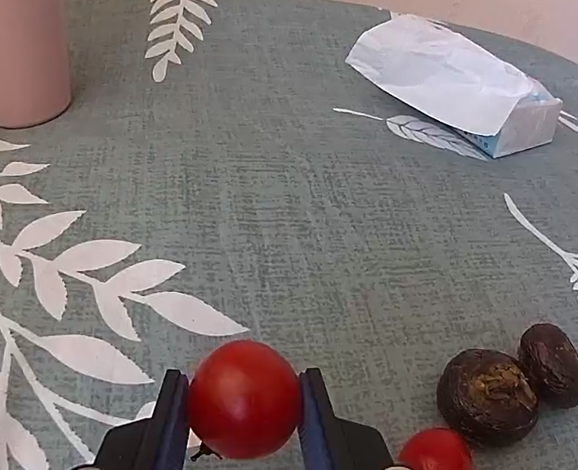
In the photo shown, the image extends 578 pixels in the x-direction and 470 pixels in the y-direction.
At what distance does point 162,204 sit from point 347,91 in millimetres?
195

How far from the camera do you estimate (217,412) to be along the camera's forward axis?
0.10 m

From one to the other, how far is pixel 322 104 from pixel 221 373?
277 mm

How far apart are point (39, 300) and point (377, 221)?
0.546 ft

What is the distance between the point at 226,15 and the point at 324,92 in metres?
0.14

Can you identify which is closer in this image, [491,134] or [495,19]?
[491,134]

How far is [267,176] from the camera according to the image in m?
0.27

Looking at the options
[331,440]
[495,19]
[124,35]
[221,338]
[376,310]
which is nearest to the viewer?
[331,440]

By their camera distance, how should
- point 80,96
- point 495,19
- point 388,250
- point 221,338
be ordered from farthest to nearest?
point 495,19 > point 80,96 > point 388,250 > point 221,338

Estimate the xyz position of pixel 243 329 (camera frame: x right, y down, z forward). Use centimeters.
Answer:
(-1.8, 3.7, 19.5)

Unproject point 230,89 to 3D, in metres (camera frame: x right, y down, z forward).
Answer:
(-0.041, -0.104, 0.348)

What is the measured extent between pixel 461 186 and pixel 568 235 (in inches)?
2.99

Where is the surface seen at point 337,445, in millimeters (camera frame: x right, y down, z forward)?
(9, 38, 86)

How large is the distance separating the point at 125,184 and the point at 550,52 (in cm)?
52.5

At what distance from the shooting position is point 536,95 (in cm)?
32.6

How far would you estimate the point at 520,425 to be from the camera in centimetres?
15.9

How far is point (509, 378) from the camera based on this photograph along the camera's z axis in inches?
6.48

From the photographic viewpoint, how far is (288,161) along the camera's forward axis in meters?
0.28

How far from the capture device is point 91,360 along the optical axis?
0.17m

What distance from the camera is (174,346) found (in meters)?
0.18

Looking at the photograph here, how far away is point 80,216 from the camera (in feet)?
0.74

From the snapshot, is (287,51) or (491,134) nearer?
(491,134)
